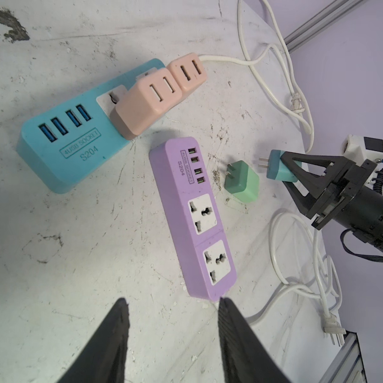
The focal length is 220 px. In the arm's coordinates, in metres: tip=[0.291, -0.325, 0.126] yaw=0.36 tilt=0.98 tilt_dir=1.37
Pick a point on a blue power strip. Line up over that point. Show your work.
Blue power strip: at (71, 142)
Going straight down, the gripper lands at: (92, 291)
Offset right in the image ≈ -0.037 m
Offset up in the image ≈ 0.097 m
Image right, in the arm's axes = (cos(yaw), sin(yaw)) = (cos(0.36), sin(0.36)) = (0.936, 0.352)
Image up, in the arm's axes = (-sin(yaw), cos(yaw)) = (-0.352, 0.936)
Move = offset right · image right + offset up · image up = -0.037 · (0.936, 0.352) + 0.097 · (-0.352, 0.936) = (-0.069, 0.078) m
Goal = tip + move = (0.291, -0.325) + (-0.069, 0.078) = (0.222, -0.247) m
Length of the move = √((-0.069)² + 0.078²) = 0.104 m
Lined up before moving (within 0.02 m)? 0.104 ≥ 0.02, so no
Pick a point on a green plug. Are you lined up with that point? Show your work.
Green plug: at (242, 182)
Going straight down, the gripper lands at: (92, 291)
Offset right in the image ≈ 0.176 m
Offset up in the image ≈ 0.116 m
Image right, in the arm's axes = (cos(yaw), sin(yaw)) = (cos(0.36), sin(0.36)) = (0.936, 0.352)
Image up, in the arm's axes = (-sin(yaw), cos(yaw)) = (-0.352, 0.936)
Move = offset right · image right + offset up · image up = 0.176 · (0.936, 0.352) + 0.116 · (-0.352, 0.936) = (0.124, 0.171) m
Goal = tip + move = (0.291, -0.325) + (0.124, 0.171) = (0.415, -0.154) m
Length of the move = √(0.124² + 0.171²) = 0.211 m
Lined up (within 0.02 m)? 0.211 ≥ 0.02, so no
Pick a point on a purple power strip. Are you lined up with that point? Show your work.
Purple power strip: at (194, 215)
Going straight down, the gripper lands at: (92, 291)
Offset right in the image ≈ 0.083 m
Offset up in the image ≈ 0.062 m
Image right, in the arm's axes = (cos(yaw), sin(yaw)) = (cos(0.36), sin(0.36)) = (0.936, 0.352)
Image up, in the arm's axes = (-sin(yaw), cos(yaw)) = (-0.352, 0.936)
Move = offset right · image right + offset up · image up = 0.083 · (0.936, 0.352) + 0.062 · (-0.352, 0.936) = (0.056, 0.087) m
Goal = tip + move = (0.291, -0.325) + (0.056, 0.087) = (0.347, -0.238) m
Length of the move = √(0.056² + 0.087²) = 0.103 m
Lined up (within 0.02 m)? 0.103 ≥ 0.02, so no
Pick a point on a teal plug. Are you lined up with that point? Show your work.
Teal plug: at (275, 163)
Going straight down, the gripper lands at: (92, 291)
Offset right in the image ≈ 0.252 m
Offset up in the image ≈ 0.159 m
Image right, in the arm's axes = (cos(yaw), sin(yaw)) = (cos(0.36), sin(0.36)) = (0.936, 0.352)
Image up, in the arm's axes = (-sin(yaw), cos(yaw)) = (-0.352, 0.936)
Move = offset right · image right + offset up · image up = 0.252 · (0.936, 0.352) + 0.159 · (-0.352, 0.936) = (0.180, 0.238) m
Goal = tip + move = (0.291, -0.325) + (0.180, 0.238) = (0.471, -0.087) m
Length of the move = √(0.180² + 0.238²) = 0.298 m
Lined up (within 0.02 m)? 0.298 ≥ 0.02, so no
